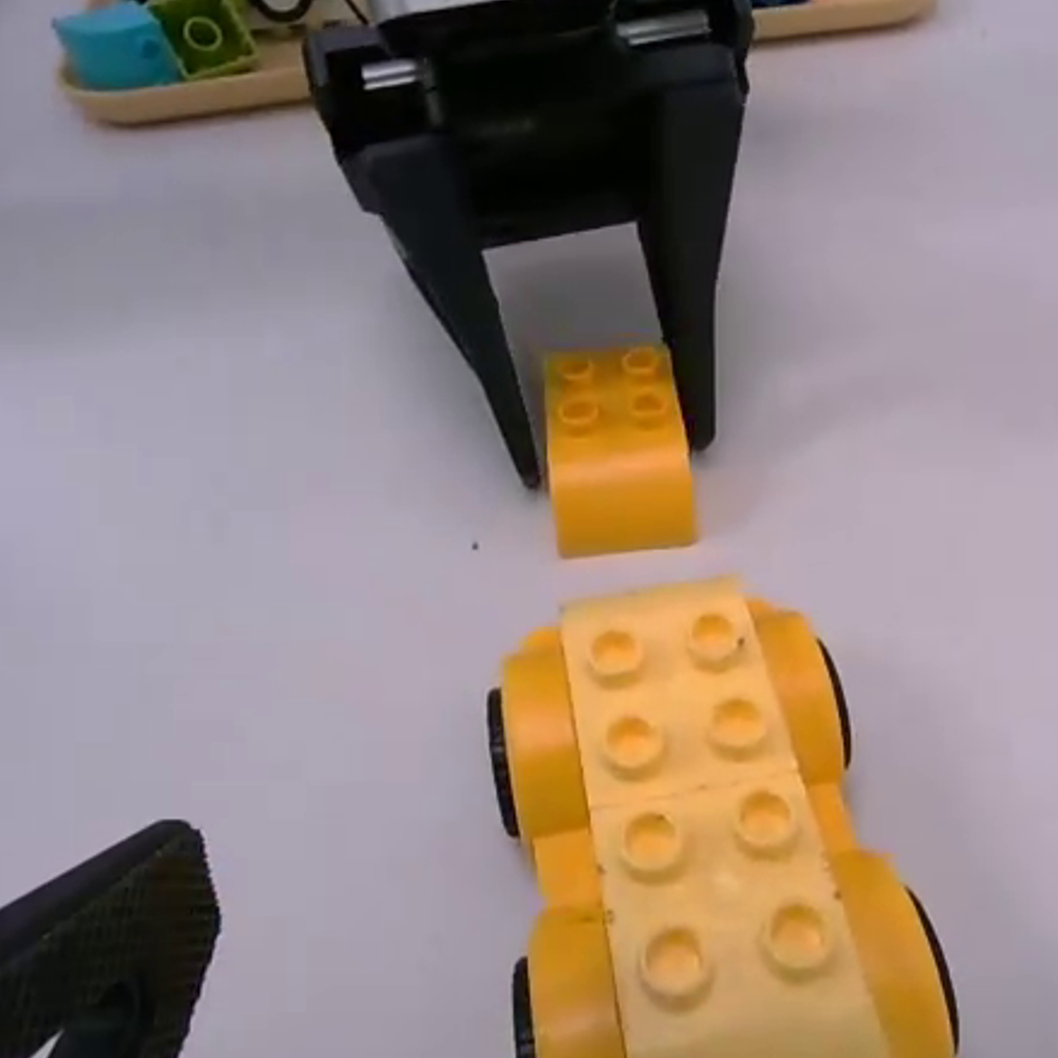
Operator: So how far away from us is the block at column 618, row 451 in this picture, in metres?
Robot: The camera is 0.211 m from the block at column 618, row 451.
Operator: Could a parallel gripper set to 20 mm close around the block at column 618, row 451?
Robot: no
